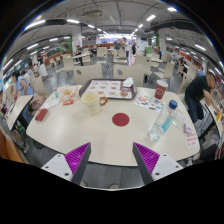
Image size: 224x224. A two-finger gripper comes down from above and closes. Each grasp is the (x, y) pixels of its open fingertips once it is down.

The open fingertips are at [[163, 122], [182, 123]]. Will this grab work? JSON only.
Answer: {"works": false, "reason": "misses"}

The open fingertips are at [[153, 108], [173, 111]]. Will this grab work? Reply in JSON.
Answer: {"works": false, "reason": "finger_hits_object"}

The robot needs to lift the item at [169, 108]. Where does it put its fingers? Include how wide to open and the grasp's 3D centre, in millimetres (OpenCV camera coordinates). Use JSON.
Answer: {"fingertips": [[160, 106], [177, 110]], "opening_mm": 75, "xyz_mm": [197, -10, 253]}

